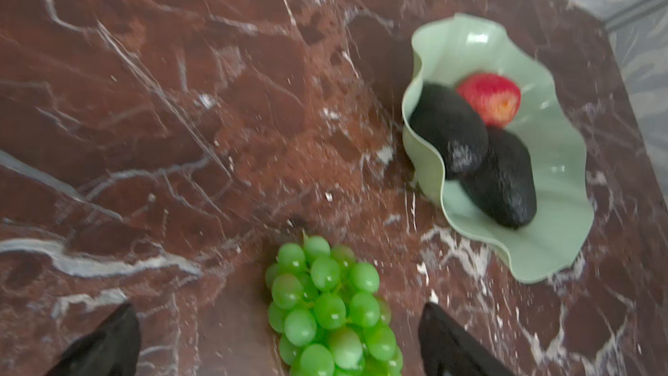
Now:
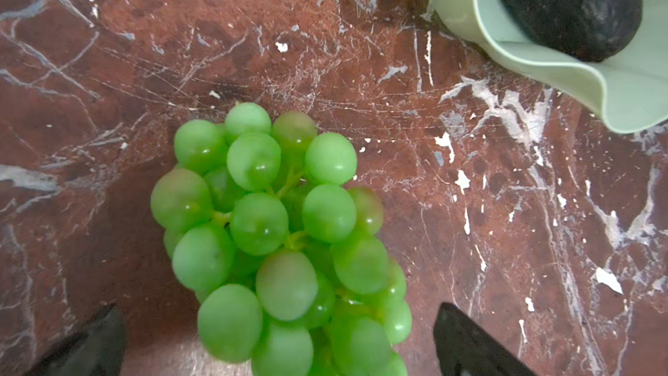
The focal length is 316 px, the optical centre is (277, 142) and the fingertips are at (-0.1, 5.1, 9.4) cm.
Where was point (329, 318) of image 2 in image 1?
[361, 375]
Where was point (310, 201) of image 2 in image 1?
[355, 301]
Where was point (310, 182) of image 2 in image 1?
[352, 289]
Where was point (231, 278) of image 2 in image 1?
[314, 340]
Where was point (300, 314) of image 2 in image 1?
[351, 366]
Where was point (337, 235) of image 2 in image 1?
[368, 323]
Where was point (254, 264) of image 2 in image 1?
[326, 335]
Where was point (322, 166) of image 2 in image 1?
[361, 281]
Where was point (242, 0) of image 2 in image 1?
[308, 166]
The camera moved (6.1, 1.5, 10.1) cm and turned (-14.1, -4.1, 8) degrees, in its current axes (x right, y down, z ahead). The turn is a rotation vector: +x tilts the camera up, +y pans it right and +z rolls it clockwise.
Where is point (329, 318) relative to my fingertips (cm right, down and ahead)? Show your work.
In image 1: (361, 375)
Lens distortion: small
With the camera's turn undone = (361, 375) rotated by (14.1, 4.1, -8) degrees = (397, 262)
Parallax in x = 397 - 329 = 68 px
Pixels from centre = 397 - 277 = 120 px
Depth = (focal length * move right - pixels from centre * move ahead) / parallax = (316 * 6.1 - 120 * 10.1) / 68 = (1927.6 - 1212) / 68 = 715.6 / 68 = 10.5 cm
Right of the camera ~ 1.7 cm
Down from the camera ~ 5.4 cm
Offset = (right, down, depth) - fingertips = (1.7, 5.4, 10.5) - (-0.1, 5.1, 9.4) = (1.8, 0.3, 1.1) cm
Between the fingers? maybe
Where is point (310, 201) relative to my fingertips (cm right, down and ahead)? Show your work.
In image 1: (355, 301)
Lens distortion: small
With the camera's turn undone = (355, 301) rotated by (14.1, 4.1, -8) degrees = (387, 202)
Parallax in x = 387 - 310 = 77 px
Pixels from centre = 387 - 277 = 110 px
Depth = (focal length * move right - pixels from centre * move ahead) / parallax = (316 * 6.1 - 110 * 10.1) / 77 = (1927.6 - 1111) / 77 = 816.6 / 77 = 10.6 cm
Right of the camera = (x - centre x) * depth / focal length = (310 - 277) * 10.6 / 316 = 1.1 cm
Down from the camera = (y - centre y) * depth / focal length = (201 - 142) * 10.6 / 316 = 2.0 cm
Offset = (right, down, depth) - fingertips = (1.1, 2.0, 10.6) - (-0.1, 5.1, 9.4) = (1.2, -3.1, 1.2) cm
Between the fingers? no
